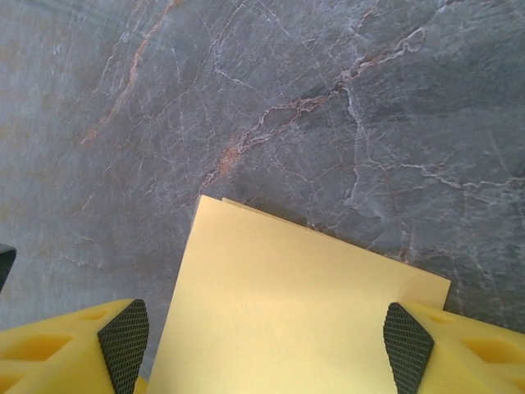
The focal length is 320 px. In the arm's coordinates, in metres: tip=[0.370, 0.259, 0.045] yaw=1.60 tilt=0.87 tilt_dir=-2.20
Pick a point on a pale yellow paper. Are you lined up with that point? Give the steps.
Pale yellow paper: at (280, 304)
Spot straight below the gripper: (312, 298)
Offset right in the image ~ -0.013 m
Offset up in the image ~ -0.005 m
Image right, in the arm's axes = (cos(yaw), sin(yaw)) = (cos(1.60), sin(1.60)) = (-0.029, 1.000)
Image up, in the arm's axes = (-sin(yaw), cos(yaw)) = (-1.000, -0.029)
Move = offset right * image right + offset up * image up = -0.013 * (-0.029, 1.000) + (-0.005) * (-1.000, -0.029) = (0.005, -0.013) m
Target = tip + move = (0.370, 0.259) + (0.005, -0.013) = (0.375, 0.246) m
Distance to move = sqrt(0.005**2 + (-0.013)**2) = 0.014 m
Lined up (within 0.02 m)? 0.014 < 0.02, so yes
